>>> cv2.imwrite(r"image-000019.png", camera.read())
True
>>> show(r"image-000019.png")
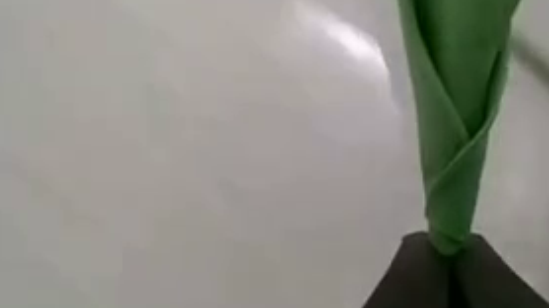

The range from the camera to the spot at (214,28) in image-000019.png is 9.2 inches.
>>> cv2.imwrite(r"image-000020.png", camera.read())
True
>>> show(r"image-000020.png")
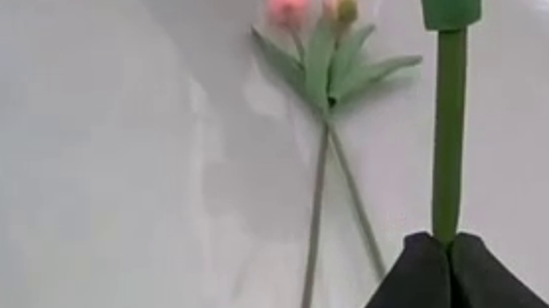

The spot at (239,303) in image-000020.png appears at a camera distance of 13.7 inches.
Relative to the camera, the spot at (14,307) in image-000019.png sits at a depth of 9.5 inches.
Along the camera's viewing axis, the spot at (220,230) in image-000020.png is 15.0 inches out.
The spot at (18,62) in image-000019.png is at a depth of 9.8 inches.
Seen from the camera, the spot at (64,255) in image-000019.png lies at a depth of 9.4 inches.
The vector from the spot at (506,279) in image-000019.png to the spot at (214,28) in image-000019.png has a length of 6.7 inches.
